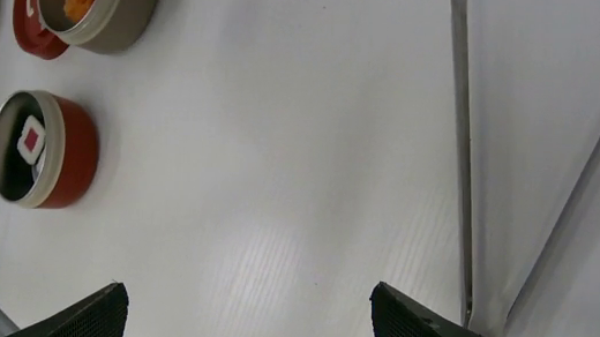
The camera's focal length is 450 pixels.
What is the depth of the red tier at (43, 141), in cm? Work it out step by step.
Actual span: about 10.9 cm
Edge pixels: (43, 91), (43, 207)
Span in the image = 207 - 91 = 116 px
Depth = focal length * actual span / span in the image = 450 * 10.9 / 116 = 42.3 cm
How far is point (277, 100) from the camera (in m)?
0.33
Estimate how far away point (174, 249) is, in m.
0.38
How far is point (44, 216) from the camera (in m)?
0.50
